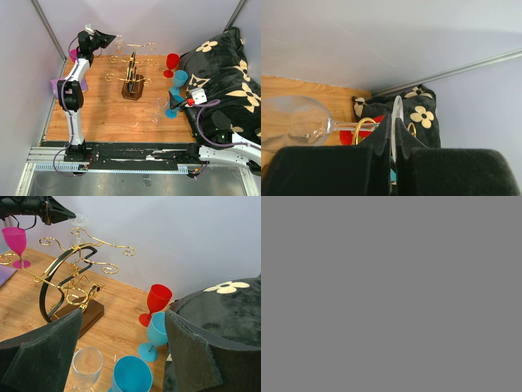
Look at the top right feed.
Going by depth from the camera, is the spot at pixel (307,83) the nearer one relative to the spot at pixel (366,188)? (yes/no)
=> no
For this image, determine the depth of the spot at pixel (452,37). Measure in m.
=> 0.416
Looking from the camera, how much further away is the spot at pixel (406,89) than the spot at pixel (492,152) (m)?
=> 0.838
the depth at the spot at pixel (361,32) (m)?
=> 0.291
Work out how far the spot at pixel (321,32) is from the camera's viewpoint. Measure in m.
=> 0.262
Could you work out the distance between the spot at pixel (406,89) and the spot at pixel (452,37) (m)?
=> 0.477
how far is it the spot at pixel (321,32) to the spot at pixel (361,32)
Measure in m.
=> 0.068
